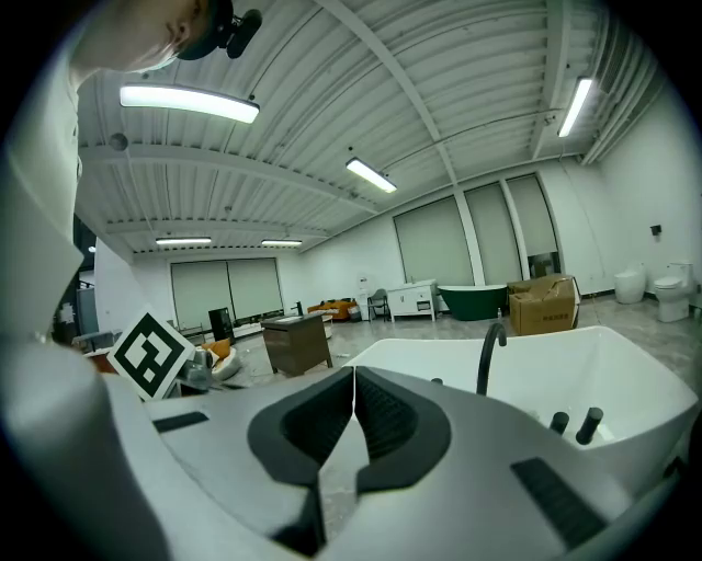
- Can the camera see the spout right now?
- Yes.
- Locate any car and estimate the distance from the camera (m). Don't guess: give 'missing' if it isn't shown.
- missing
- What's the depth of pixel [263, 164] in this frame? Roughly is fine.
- It's about 1.9 m away.
